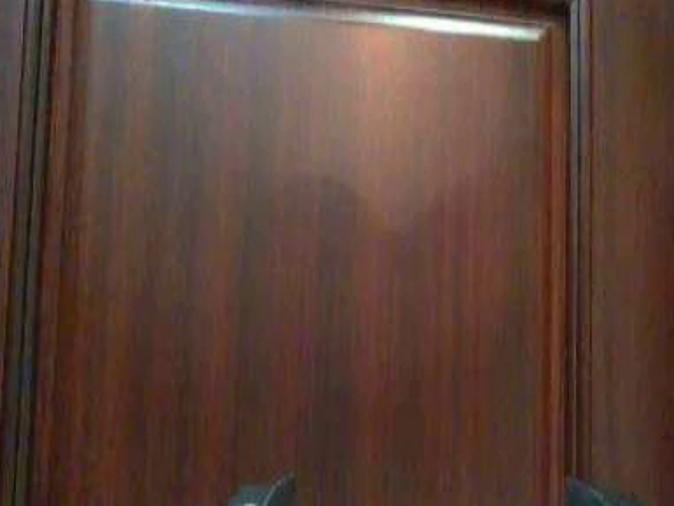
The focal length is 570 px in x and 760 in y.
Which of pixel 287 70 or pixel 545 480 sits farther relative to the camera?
pixel 287 70

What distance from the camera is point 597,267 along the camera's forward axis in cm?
45.1

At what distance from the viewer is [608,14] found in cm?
47.4

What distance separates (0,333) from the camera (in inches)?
17.49

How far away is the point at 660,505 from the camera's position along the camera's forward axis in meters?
0.427

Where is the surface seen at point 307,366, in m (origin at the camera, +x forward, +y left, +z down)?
(0.446, 0.022, 0.066)

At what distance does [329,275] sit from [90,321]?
180mm

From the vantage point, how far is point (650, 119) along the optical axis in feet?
1.519

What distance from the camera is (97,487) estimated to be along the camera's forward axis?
1.432 feet

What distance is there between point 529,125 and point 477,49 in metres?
0.064

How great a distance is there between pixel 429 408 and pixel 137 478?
223mm

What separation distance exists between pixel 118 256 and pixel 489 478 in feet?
1.027

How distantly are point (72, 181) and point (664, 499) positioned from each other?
50.0 cm

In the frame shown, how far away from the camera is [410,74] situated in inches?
18.54

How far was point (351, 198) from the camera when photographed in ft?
1.509

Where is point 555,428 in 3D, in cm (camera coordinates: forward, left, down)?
(43.8, -17.7, 10.5)

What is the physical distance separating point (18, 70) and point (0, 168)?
5.7 cm

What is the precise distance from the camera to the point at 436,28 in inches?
18.70

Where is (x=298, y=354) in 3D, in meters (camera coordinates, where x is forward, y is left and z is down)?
(0.447, 0.028, 0.059)
